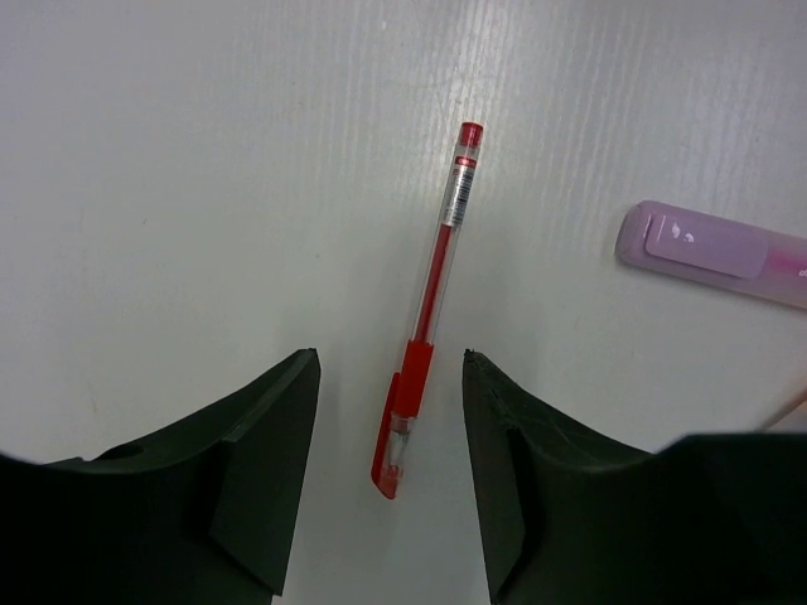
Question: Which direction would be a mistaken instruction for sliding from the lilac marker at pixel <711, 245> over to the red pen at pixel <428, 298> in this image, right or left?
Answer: right

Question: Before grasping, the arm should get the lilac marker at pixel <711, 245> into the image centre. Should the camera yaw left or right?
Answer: right

